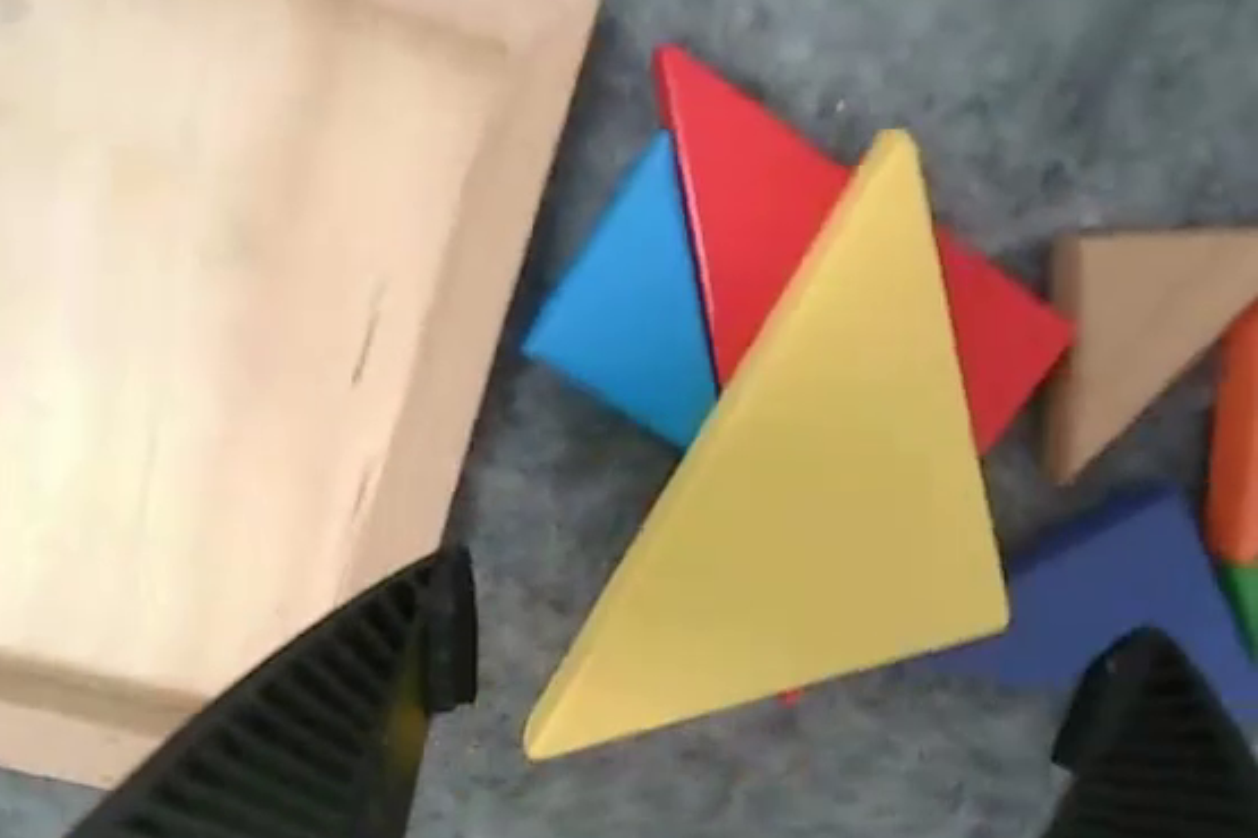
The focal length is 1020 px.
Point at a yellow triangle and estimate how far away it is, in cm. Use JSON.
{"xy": [817, 544], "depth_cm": 13.3}
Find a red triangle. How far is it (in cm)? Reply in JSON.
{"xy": [762, 191], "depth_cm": 13.1}
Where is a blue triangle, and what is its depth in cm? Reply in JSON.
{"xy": [619, 327], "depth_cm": 13.5}
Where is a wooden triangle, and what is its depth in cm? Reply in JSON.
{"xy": [1150, 295], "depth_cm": 13.9}
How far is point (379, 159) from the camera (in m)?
0.133
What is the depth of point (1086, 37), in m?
0.137
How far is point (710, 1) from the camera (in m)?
0.133
